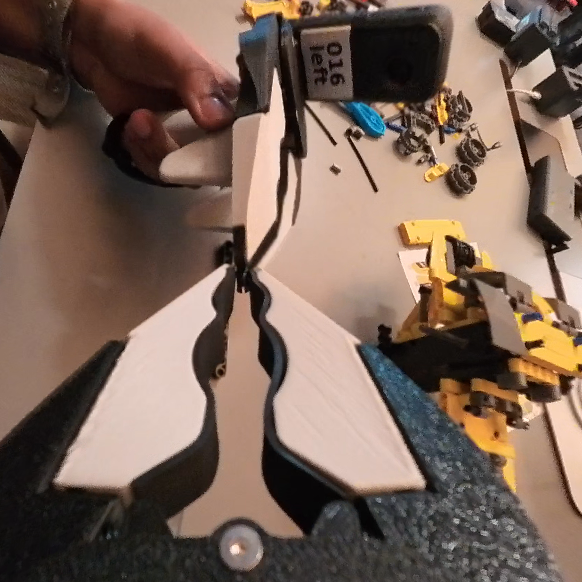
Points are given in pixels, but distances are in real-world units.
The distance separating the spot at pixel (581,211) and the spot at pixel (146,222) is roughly 65.3 centimetres.
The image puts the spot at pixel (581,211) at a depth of 63.2 centimetres.
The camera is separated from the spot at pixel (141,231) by 25.9 centimetres.
